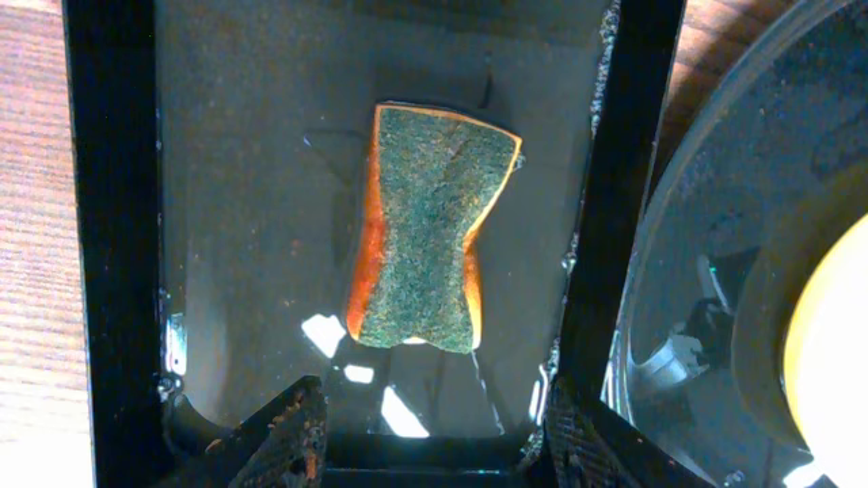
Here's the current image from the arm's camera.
Compute the lateral displacement of the sponge at (x=441, y=160) from the center of the fingertips. -> right: 0.2 centimetres
Tool tip moves 4 centimetres along its heading. Still short of the sponge at (x=441, y=160) afterwards? Return a boolean. -> true
Q: Based on the wrist camera image, which vertical direction must the end effector shift to point directly at the sponge at (x=441, y=160)? -> up
